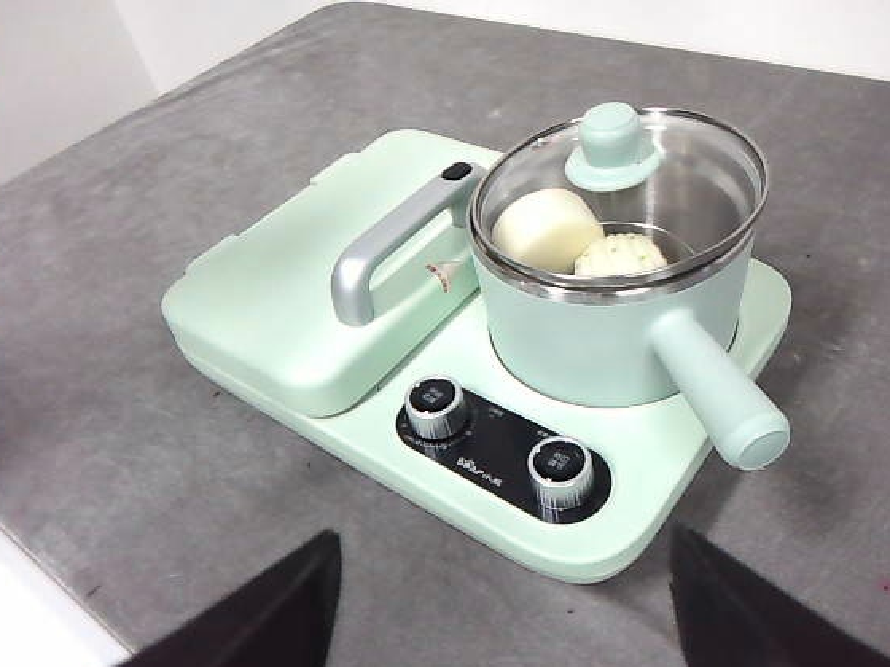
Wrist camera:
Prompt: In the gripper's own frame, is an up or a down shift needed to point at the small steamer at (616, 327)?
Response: The gripper should go down.

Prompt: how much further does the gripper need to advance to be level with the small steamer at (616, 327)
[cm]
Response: Still 23.8 centimeters.

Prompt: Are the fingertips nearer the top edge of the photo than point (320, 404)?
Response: No.

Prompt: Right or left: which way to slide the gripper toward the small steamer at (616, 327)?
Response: Right, that's it.

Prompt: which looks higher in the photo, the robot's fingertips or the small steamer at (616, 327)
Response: In the photo, the small steamer at (616, 327) appears higher than the robot's fingertips.

